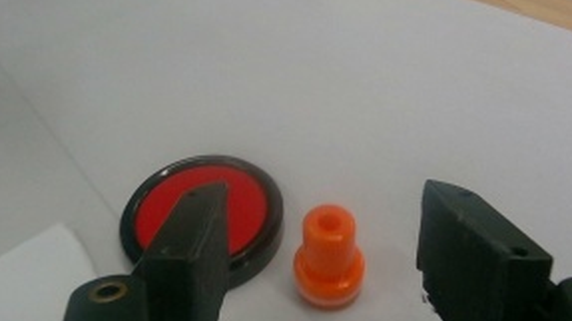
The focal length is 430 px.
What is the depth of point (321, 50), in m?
0.291
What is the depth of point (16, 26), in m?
0.346
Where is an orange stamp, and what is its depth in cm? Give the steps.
Position in the image: (327, 260)
Opposite edges: (329, 204), (329, 308)
Size in pixels = 308 − 204 = 104 px
True size ≈ 3.8 cm
Depth = focal length × true size / size in pixels = 430 × 3.8 / 104 = 15.7 cm
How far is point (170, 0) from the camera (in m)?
0.362
